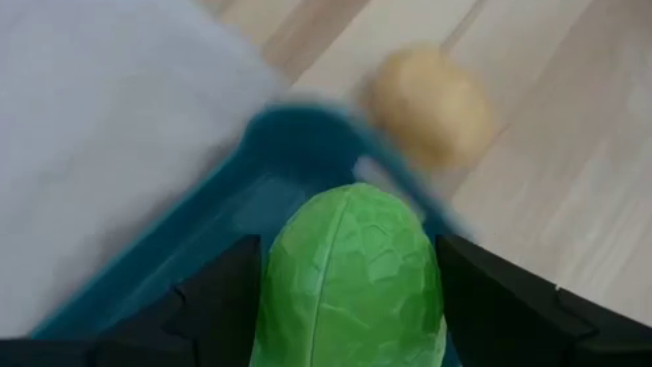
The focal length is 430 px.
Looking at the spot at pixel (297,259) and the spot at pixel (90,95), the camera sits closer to the spot at pixel (297,259).
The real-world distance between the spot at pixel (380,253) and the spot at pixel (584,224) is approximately 17.9 centimeters.
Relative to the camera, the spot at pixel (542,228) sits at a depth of 21.3 centimeters.
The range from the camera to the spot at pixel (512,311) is 7.2 centimeters.
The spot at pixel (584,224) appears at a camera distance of 22.0 centimeters.
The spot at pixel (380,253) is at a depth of 8.7 centimeters.
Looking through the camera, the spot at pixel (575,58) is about 23.3 centimeters away.
